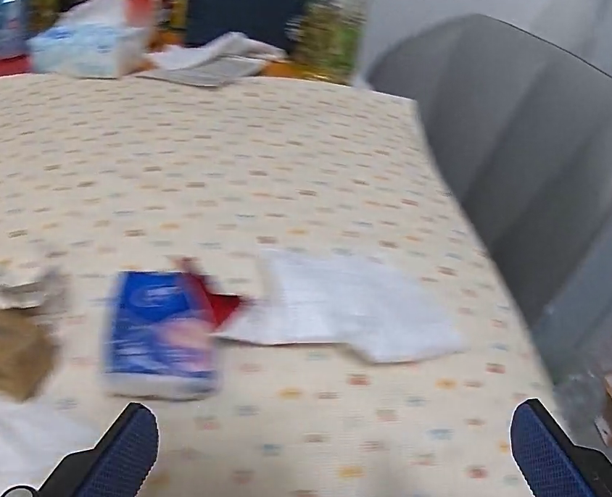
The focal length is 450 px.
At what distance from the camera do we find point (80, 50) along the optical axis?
0.45m

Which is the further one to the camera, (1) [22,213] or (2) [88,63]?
(2) [88,63]

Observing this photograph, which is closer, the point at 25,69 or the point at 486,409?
the point at 486,409

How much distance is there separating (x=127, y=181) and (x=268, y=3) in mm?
400

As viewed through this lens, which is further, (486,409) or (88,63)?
(88,63)

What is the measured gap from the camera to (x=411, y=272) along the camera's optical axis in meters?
0.30

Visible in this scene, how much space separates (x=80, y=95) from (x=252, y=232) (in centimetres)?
30.6

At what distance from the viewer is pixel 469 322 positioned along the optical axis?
0.27m

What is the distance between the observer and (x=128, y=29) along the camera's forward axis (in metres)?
0.48

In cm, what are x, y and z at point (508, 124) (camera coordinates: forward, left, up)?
(64.0, -31.8, 20.2)

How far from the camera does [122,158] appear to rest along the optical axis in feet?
1.15

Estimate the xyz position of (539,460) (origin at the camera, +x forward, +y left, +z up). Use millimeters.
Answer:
(83, -53, -48)

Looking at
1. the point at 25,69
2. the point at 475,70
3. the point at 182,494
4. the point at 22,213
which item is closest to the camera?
the point at 182,494

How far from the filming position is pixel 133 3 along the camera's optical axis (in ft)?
1.76

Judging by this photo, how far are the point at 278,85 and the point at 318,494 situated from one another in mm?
466

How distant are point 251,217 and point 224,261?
0.05 meters

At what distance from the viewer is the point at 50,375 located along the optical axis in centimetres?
19.0

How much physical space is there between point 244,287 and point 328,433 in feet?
0.33

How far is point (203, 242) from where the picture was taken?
0.29 metres

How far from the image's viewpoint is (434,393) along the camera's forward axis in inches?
8.90

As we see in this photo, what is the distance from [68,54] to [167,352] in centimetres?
45.2

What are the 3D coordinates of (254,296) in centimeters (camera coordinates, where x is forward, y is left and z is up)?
(25.8, 3.0, -2.8)

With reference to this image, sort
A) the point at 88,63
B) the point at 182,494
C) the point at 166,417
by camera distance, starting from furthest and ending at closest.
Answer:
the point at 88,63, the point at 166,417, the point at 182,494
